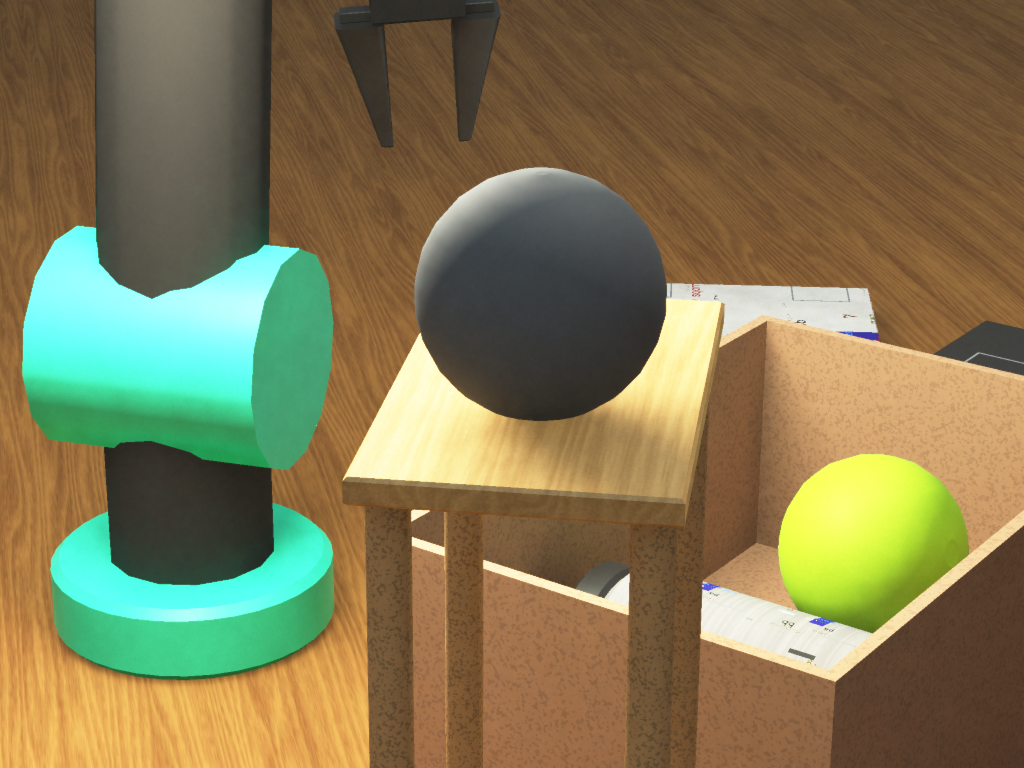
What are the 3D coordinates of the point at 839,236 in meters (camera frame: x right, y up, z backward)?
(0.225, 0.101, -1.638)

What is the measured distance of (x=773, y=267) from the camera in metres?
1.58

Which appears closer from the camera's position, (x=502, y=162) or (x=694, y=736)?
(x=694, y=736)

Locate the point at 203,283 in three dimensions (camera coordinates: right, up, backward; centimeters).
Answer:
(-13.1, 4.3, -101.7)

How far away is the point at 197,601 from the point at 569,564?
0.16 metres

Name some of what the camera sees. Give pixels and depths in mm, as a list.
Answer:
- ball (540, 294): 597 mm

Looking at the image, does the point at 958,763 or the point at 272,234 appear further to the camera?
the point at 272,234

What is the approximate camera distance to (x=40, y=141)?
1845 mm

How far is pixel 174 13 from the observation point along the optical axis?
98.5 centimetres

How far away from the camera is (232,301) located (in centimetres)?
100.8

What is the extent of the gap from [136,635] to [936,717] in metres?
0.36

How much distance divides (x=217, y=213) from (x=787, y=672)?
0.34 meters

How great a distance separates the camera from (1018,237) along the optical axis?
5.373ft

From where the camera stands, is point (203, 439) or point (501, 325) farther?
point (203, 439)

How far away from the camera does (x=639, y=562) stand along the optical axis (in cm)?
60.9

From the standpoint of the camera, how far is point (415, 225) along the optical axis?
1.66 metres

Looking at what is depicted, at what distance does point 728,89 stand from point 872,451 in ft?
3.01

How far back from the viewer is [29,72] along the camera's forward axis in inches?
80.34
